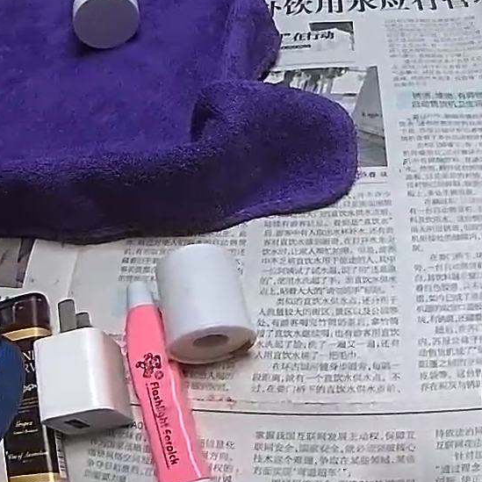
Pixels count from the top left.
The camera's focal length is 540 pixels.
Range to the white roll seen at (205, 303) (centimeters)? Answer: 16.4 centimeters
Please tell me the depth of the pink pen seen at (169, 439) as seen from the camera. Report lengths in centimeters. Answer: 15.5 centimeters
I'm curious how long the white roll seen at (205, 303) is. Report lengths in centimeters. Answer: 4.0 centimeters
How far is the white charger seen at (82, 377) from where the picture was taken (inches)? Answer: 6.1 inches
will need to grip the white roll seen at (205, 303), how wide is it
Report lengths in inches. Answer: 1.1 inches
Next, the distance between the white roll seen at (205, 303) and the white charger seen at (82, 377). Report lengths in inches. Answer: 1.8 inches
